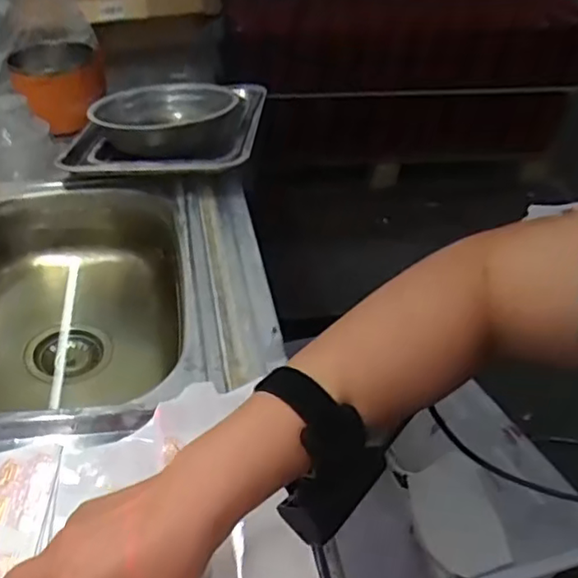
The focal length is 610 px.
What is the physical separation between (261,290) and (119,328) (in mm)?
213

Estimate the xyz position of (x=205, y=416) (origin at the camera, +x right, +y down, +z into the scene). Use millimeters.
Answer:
(-68, 104, 482)

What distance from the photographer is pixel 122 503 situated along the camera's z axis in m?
0.321

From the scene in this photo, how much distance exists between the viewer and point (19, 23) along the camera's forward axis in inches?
39.68

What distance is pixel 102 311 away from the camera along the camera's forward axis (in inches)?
29.25

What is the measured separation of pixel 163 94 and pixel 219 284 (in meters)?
0.432

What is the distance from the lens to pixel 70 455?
45.0 cm

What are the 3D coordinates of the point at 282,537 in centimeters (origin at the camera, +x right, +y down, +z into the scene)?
(-0.3, 16.1, 38.0)

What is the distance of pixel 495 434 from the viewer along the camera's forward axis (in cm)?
112.6

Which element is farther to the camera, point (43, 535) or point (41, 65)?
point (41, 65)

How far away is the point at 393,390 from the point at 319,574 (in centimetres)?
12.4

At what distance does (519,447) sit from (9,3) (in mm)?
1093

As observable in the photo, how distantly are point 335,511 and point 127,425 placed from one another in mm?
194

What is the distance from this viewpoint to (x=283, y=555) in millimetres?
374

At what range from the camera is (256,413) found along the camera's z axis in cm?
34.2

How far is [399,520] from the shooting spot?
1357 millimetres

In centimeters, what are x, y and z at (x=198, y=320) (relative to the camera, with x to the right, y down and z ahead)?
(-9.1, 3.3, 60.7)

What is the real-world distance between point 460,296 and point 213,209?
0.481 metres

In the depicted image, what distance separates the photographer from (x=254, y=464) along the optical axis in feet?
1.067
